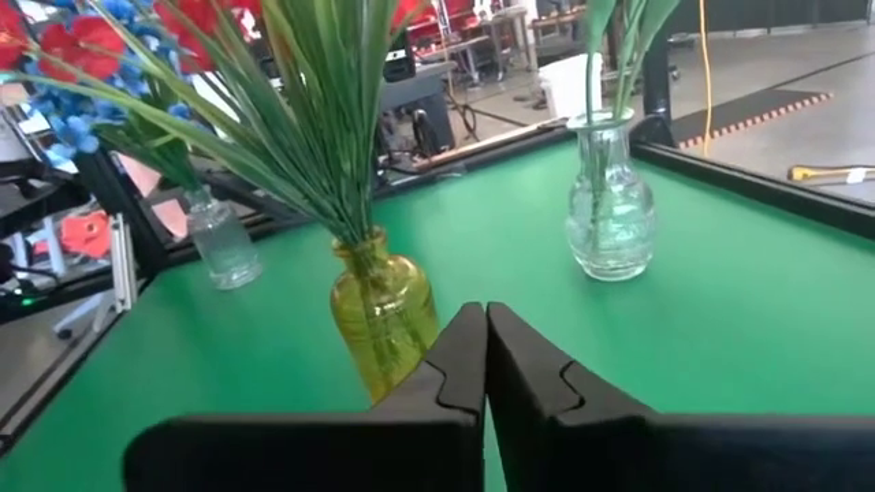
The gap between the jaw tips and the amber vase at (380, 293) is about seventeen centimetres.
